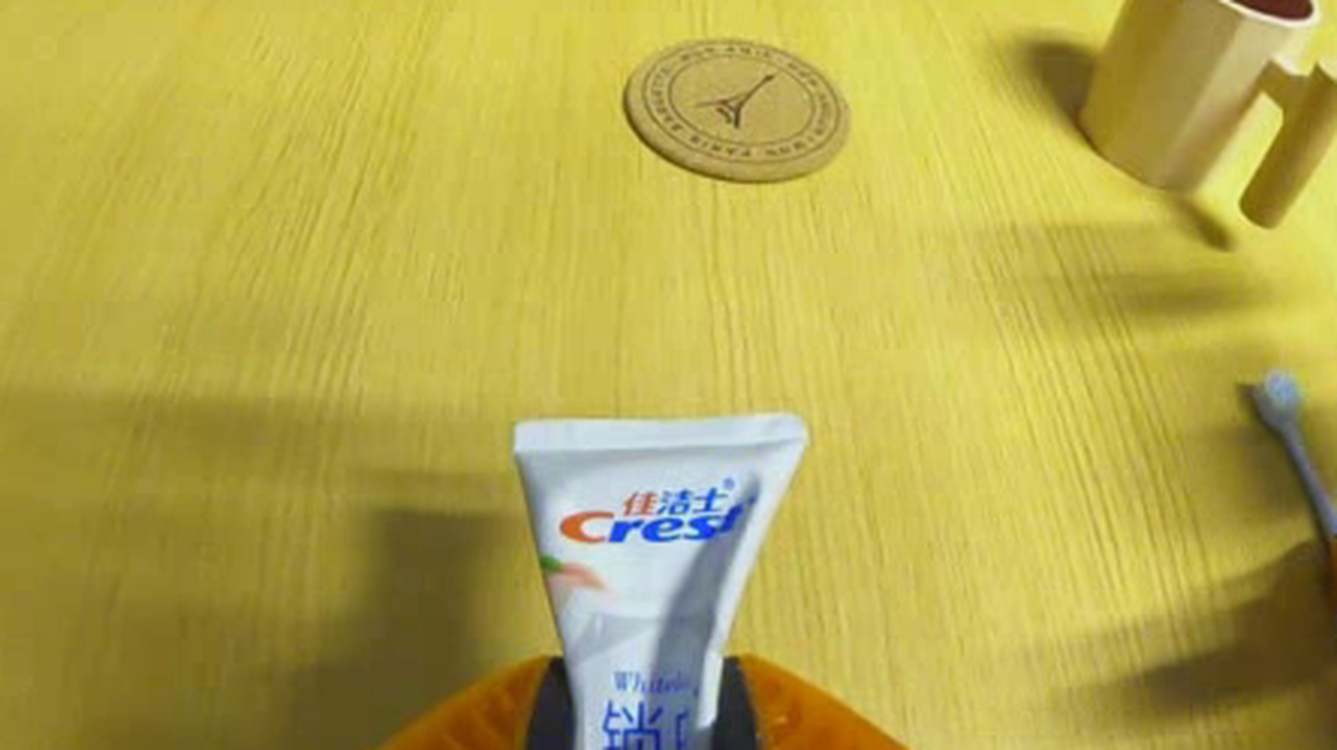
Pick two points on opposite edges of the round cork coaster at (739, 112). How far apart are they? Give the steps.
Real size ≈ 9.5 cm
Edge pixels: (621, 111), (847, 111)
Apparent size = 847 - 621 = 226 px
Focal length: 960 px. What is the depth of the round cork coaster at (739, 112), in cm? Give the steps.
Depth = focal length · real size / apparent size = 960 · 9.5 / 226 = 40.4 cm
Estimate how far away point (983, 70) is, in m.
0.430
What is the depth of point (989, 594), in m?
0.251
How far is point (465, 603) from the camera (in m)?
0.235
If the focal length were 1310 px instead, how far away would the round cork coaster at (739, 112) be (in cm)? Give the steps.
Depth = focal length · real size / apparent size = 1310 · 9.5 / 226 = 55.1 cm
